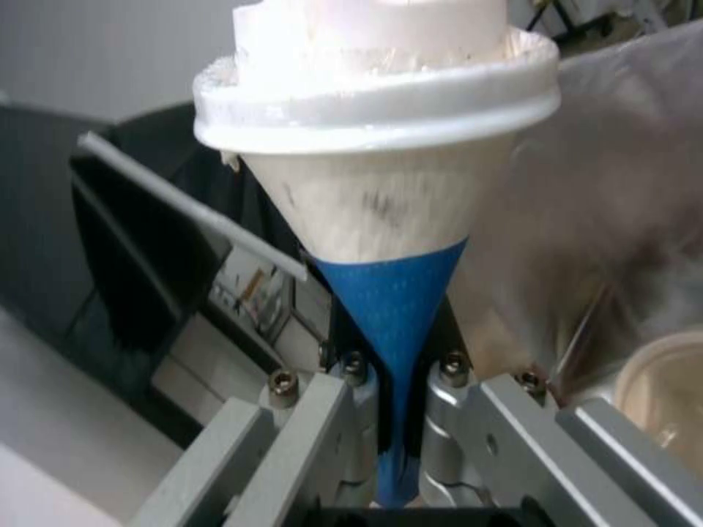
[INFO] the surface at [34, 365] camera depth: 710 mm
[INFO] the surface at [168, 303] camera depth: 875 mm
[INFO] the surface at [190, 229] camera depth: 1100 mm
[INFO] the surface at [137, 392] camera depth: 730 mm
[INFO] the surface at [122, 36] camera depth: 2061 mm
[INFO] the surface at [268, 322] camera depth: 1737 mm
